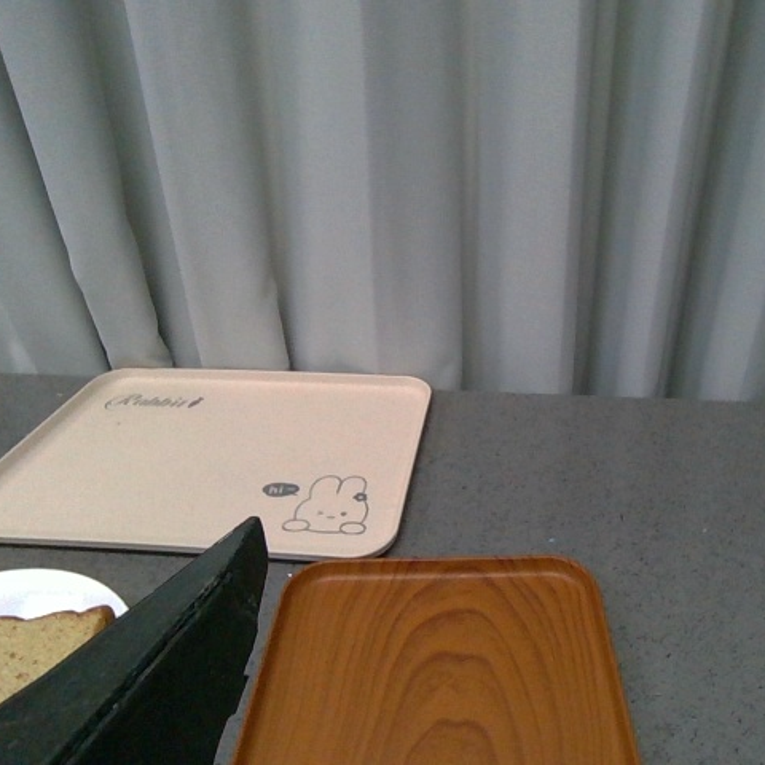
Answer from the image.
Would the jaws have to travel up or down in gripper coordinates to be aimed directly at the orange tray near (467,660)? The gripper should go down.
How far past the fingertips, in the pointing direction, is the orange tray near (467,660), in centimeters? It's 18.5 centimeters.
